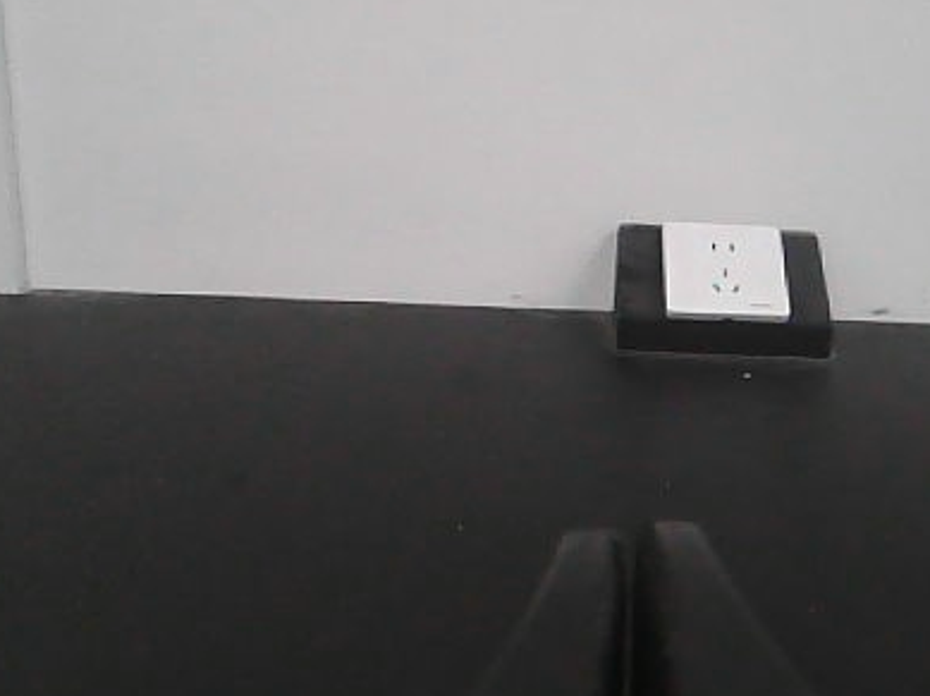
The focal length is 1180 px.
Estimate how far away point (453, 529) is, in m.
0.55
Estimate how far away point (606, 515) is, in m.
0.57
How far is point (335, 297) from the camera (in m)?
0.86
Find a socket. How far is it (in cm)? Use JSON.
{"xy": [727, 273], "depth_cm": 81.7}
